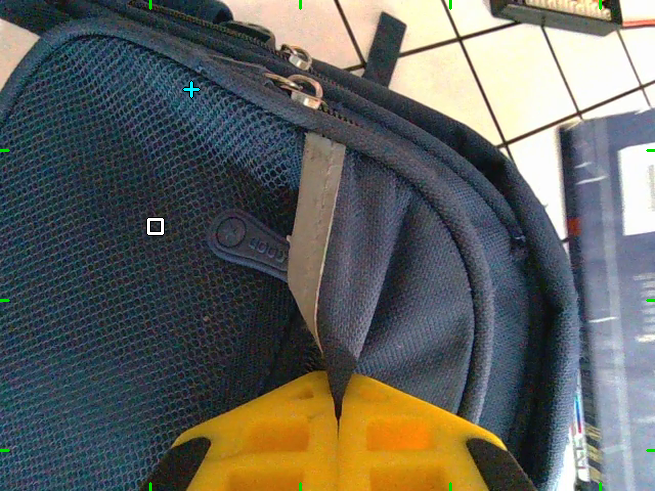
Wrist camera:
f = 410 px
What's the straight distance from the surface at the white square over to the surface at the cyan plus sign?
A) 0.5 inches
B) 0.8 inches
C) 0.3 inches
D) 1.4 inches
D)

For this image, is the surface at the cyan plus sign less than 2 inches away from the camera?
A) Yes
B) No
B)

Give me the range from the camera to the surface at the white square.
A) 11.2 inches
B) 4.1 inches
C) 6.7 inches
B)

